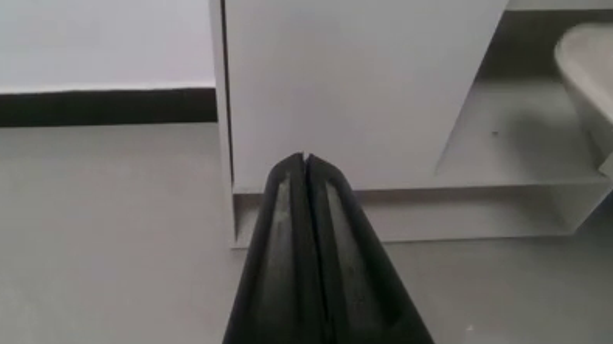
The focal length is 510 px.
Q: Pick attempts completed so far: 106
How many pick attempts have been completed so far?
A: 106 pick attempts have been completed so far.
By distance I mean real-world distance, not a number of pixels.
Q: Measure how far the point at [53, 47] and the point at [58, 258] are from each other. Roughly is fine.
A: ~26 cm.
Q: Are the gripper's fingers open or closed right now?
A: The gripper is closed, with its fingertips together.
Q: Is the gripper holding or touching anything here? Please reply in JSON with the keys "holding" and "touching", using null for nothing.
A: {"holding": null, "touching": null}
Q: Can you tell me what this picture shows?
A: A dark two-fingered gripper points toward a white cabinet-like piece of furniture standing on a pale grey floor, with part of a light-coloured object at the right edge.
